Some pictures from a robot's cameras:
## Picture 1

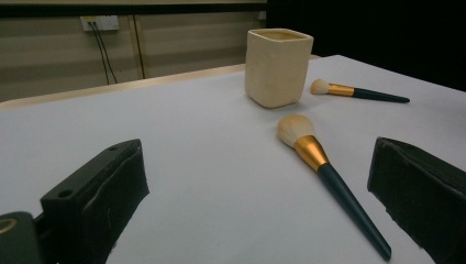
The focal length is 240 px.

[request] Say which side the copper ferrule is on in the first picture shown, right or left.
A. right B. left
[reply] A
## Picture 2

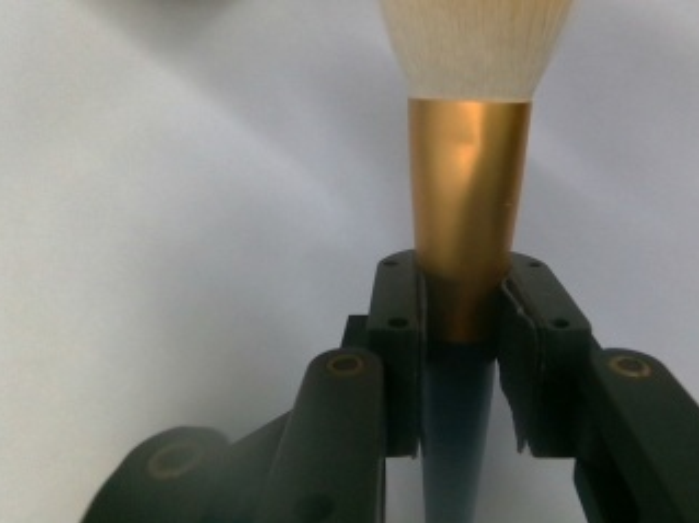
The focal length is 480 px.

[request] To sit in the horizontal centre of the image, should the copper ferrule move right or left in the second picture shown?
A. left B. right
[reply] A
